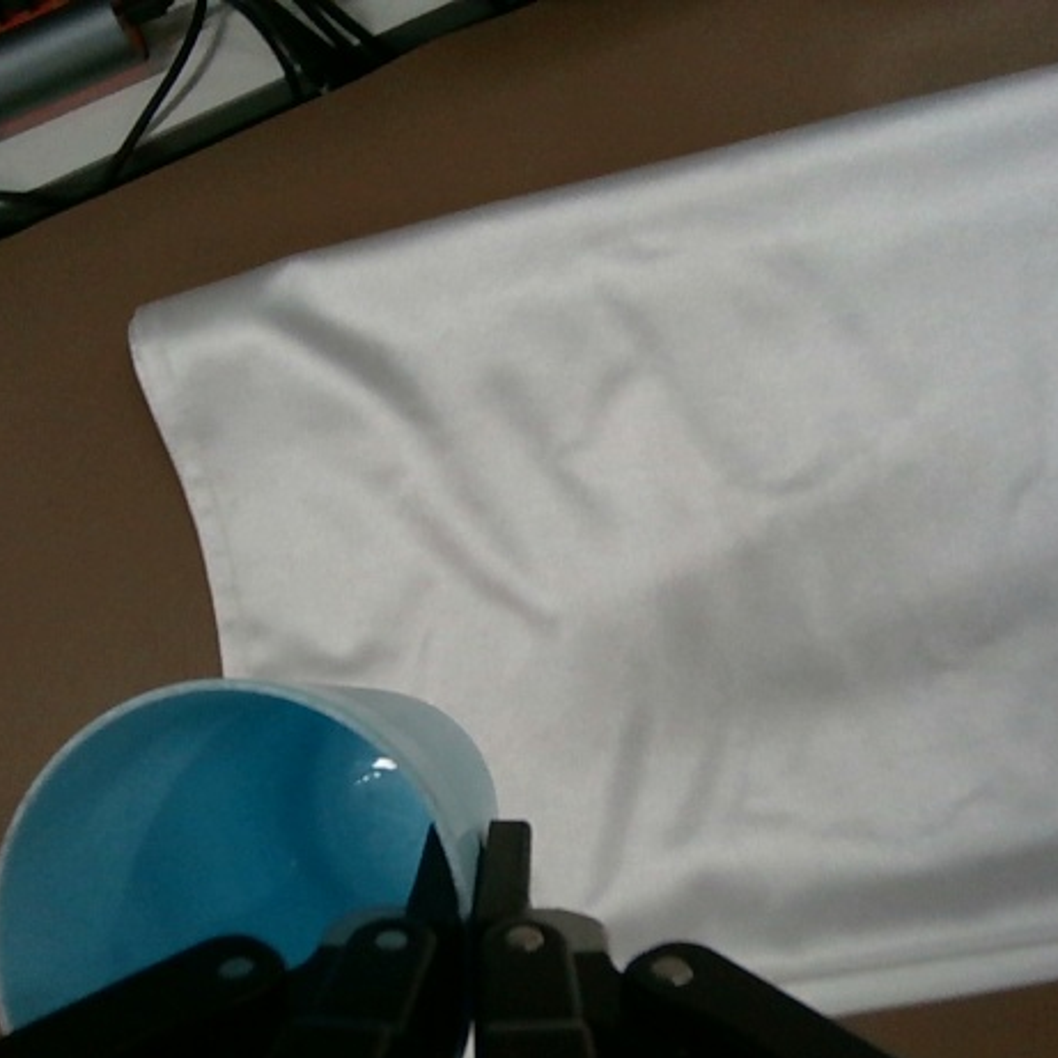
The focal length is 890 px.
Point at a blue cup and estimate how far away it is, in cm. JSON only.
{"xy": [214, 808], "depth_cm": 17.9}
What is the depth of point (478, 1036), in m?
0.093
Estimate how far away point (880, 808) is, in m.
0.350
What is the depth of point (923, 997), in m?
0.346
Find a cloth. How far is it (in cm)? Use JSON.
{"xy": [795, 483], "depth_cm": 36.2}
